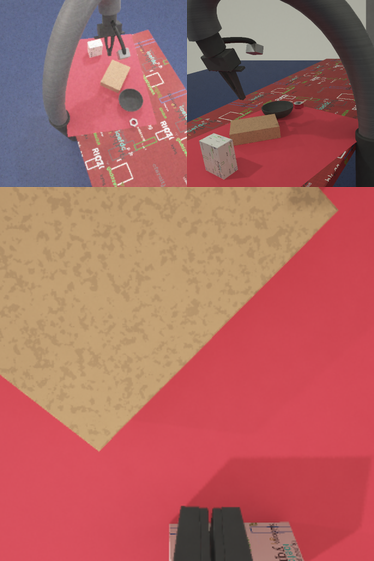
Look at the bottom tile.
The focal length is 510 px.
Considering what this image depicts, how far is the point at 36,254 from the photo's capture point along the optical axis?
184mm

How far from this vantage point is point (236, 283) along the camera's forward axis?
19.2 cm

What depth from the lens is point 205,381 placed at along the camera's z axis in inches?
9.55

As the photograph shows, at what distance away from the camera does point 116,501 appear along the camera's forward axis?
263 millimetres

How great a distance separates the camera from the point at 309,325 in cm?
23.6

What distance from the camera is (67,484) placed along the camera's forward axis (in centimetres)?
25.8

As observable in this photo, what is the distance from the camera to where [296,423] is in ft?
0.830
